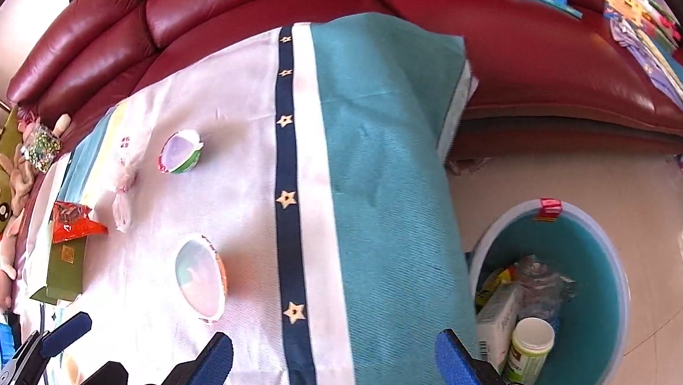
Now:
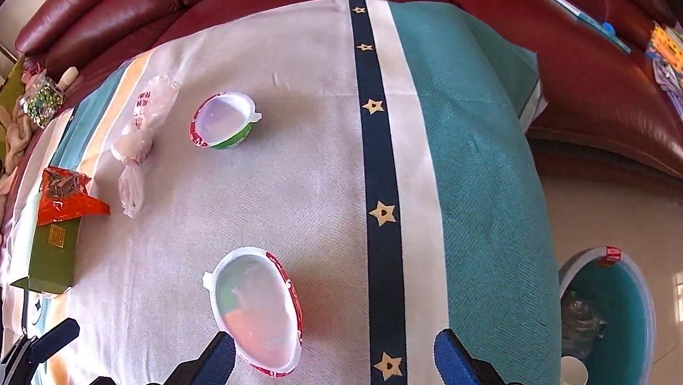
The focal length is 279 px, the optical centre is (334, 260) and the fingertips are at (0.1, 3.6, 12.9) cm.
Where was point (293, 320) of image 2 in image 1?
[220, 282]
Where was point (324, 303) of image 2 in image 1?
[246, 269]
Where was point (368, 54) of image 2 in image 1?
[286, 78]
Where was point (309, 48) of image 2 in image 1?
[244, 82]
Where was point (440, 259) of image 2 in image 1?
[331, 225]
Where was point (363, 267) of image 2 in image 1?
[273, 239]
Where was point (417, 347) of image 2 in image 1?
[315, 295]
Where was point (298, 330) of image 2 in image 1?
[223, 289]
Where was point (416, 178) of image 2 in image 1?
[312, 167]
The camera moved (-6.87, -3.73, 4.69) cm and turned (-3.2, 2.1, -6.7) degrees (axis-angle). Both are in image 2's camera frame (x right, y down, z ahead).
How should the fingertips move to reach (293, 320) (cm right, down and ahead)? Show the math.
Match in image 1: (220, 282)
Lens distortion: too large to triangulate
Depth ≈ 13.7 cm
Right of the camera = (x − centre x) × depth ÷ focal length = (293 − 334) × 13.7 ÷ 279 = -2.0 cm
Down from the camera = (y − centre y) × depth ÷ focal length = (320 − 260) × 13.7 ÷ 279 = 2.9 cm
From the fingertips = (right, down, depth) − fingertips = (-2.0, 2.9, 13.7) − (0.1, 3.6, 12.9) = (-2.1, -0.7, 0.8) cm
Would the fingertips close on that exact spot? maybe
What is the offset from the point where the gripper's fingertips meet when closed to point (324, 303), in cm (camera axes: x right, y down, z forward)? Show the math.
Match in image 1: (246, 269)
Lens distortion: small
Corrected for the turn = (246, 269) rotated by (3.2, -2.1, 6.7) degrees = (235, 242)
Parallax in x = 235 − 324 = -89 px
Pixels from centre = 235 − 334 = -99 px
Depth = (focal length × move right − pixels from centre × move ahead) ÷ parallax = (279 × (-6.87) − (-99) × 4.69) ÷ (-89) = (-1916.73 − (-464.31)) ÷ (-89) = -1452.42 ÷ (-89) = 16.3 cm
Right of the camera = (x − centre x) × depth ÷ focal length = (324 − 334) × 16.3 ÷ 279 = -0.6 cm
Down from the camera = (y − centre y) × depth ÷ focal length = (303 − 260) × 16.3 ÷ 279 = 2.5 cm
From the fingertips = (right, down, depth) − fingertips = (-0.6, 2.5, 16.3) − (0.1, 3.6, 12.9) = (-0.7, -1.1, 3.4) cm
Would the fingertips close on that exact spot? no
